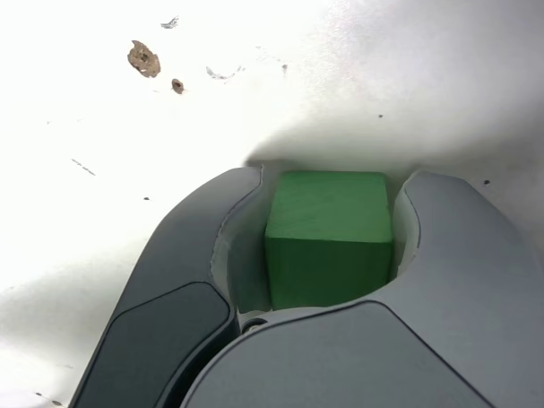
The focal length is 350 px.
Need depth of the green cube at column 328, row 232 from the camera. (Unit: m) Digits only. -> 0.108
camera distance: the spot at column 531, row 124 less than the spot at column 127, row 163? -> Yep.
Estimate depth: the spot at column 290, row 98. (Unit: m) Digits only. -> 0.124
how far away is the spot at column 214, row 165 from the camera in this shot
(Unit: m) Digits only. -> 0.147
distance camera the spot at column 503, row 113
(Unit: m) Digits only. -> 0.115
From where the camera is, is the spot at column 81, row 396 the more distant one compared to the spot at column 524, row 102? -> Nope.
